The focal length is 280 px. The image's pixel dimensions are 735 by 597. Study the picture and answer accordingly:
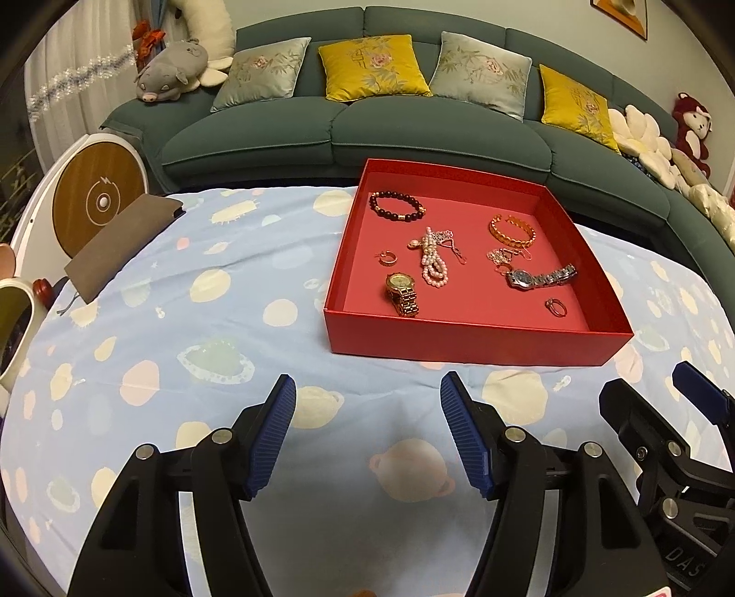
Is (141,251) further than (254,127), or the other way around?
(254,127)

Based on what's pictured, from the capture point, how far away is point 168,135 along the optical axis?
0.770 meters

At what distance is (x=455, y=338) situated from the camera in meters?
0.171

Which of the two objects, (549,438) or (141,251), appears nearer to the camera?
(549,438)

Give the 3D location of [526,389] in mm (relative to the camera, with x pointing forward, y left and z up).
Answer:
(180, -115, -59)

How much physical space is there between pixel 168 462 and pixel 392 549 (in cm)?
12.9

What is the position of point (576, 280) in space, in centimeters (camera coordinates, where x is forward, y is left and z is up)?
(23.8, -21.6, 2.9)

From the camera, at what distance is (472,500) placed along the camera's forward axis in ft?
0.445

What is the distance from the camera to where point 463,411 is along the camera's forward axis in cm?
8.8

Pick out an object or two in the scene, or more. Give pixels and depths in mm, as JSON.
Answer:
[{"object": "red tray", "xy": [473, 340], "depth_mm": 171}]

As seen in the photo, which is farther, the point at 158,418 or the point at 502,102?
the point at 502,102

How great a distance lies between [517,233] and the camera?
30.0 cm

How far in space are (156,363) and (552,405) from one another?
0.316 meters

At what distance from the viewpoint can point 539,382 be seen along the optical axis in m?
0.183

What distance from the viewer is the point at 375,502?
0.138m

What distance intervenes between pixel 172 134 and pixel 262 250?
106.6 cm

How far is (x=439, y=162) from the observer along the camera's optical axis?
73.9 cm

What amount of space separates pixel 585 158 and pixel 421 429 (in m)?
1.043
